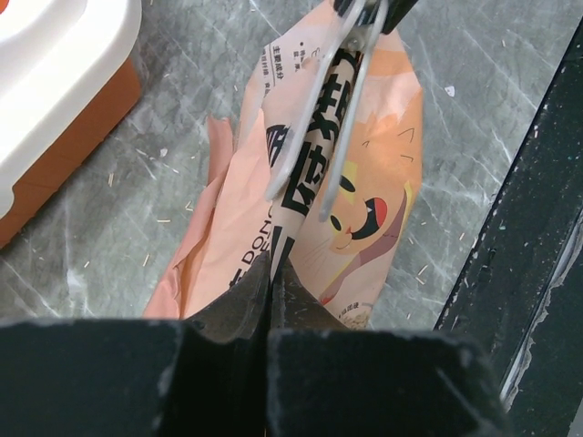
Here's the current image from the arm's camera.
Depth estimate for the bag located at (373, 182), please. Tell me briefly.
The distance from the camera to the bag located at (373, 182) is 19 cm.
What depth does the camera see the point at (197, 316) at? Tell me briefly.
In camera coordinates, the point at (197, 316) has a depth of 8 cm.
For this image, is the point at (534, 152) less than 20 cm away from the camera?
no
